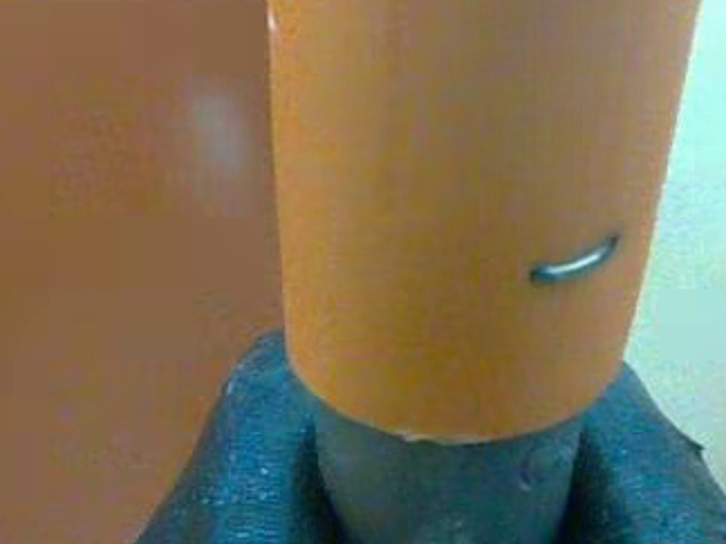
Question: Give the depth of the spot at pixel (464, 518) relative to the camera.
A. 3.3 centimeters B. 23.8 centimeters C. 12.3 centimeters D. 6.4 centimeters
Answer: D

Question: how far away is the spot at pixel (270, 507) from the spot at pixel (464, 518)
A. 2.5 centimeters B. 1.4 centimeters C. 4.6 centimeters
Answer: B

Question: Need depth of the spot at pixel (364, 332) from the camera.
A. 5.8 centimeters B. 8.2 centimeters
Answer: A

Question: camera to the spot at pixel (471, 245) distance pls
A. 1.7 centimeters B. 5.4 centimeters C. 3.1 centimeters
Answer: B

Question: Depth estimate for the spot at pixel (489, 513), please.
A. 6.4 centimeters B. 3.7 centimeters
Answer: A

